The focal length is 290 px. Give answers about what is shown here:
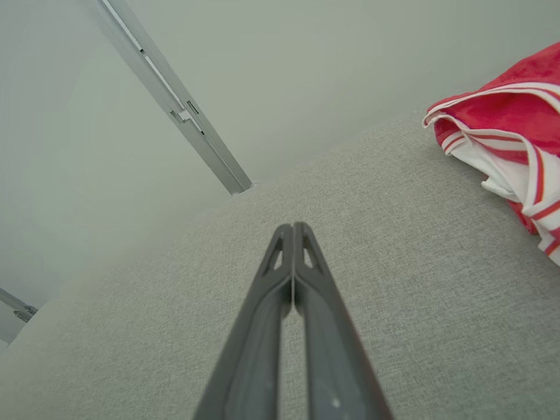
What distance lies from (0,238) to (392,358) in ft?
4.06

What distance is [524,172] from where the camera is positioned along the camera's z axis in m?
0.18

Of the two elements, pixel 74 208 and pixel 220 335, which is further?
pixel 74 208

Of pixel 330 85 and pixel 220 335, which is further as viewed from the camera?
pixel 330 85

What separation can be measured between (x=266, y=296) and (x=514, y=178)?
203 mm

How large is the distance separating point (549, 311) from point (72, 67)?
2.874 ft

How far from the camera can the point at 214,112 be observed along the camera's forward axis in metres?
0.70

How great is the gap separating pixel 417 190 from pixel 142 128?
0.69 meters

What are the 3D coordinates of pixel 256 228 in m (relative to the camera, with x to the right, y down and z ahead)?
(-0.028, 0.022, 0.350)

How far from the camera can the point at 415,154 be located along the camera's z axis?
30.4 cm

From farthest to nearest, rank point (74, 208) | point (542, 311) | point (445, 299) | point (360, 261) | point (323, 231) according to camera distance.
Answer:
point (74, 208), point (323, 231), point (360, 261), point (445, 299), point (542, 311)

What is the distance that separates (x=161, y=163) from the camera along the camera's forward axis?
778 millimetres

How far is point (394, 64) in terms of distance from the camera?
2.085ft

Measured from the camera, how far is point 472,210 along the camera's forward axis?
217 millimetres

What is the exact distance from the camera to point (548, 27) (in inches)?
23.14

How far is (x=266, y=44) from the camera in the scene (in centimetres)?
61.6

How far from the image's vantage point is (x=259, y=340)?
64mm

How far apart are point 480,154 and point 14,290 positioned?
4.823 feet

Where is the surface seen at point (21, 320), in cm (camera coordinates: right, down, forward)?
(-101.9, 43.6, 110.3)

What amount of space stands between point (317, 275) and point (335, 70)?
2.184 ft

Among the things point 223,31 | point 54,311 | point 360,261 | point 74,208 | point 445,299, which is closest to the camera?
point 445,299

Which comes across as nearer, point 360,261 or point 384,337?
point 384,337

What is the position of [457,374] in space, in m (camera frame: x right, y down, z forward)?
(0.096, 0.089, 0.152)
